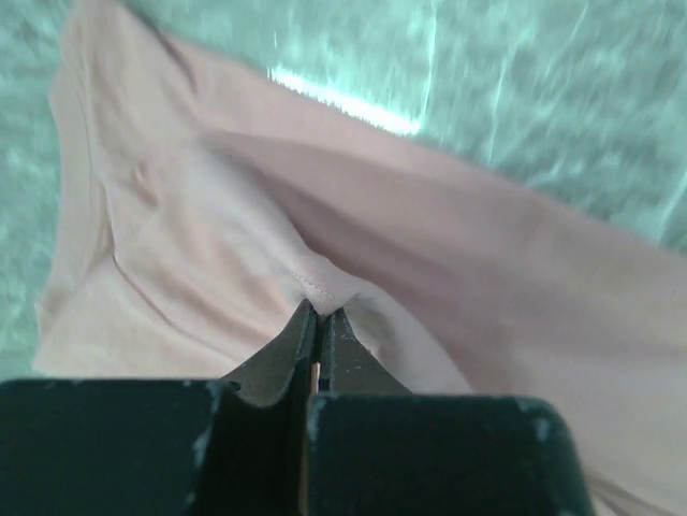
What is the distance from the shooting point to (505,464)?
3.0cm

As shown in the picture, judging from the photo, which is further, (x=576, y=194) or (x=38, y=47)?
(x=38, y=47)

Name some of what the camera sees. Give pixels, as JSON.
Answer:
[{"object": "fabric", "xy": [322, 282]}]

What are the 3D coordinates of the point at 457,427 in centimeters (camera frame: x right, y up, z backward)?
(0.9, -1.3, -3.2)

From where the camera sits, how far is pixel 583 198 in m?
0.196

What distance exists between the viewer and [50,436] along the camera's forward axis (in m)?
0.031

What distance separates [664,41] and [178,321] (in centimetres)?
26.8

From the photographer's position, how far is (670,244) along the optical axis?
19.4cm

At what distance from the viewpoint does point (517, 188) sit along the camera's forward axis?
200 millimetres

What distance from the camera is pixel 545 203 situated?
0.199 metres

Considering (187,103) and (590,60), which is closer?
(590,60)

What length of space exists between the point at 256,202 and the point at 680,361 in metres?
0.221

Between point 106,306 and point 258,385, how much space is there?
0.207 metres

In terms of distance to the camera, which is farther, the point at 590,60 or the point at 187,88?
the point at 187,88

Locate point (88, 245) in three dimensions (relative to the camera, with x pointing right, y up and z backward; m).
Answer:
(-0.152, 0.009, -0.251)

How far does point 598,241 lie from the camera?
0.652ft

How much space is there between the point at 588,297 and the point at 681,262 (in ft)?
0.142

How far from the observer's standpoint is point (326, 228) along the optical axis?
0.713ft
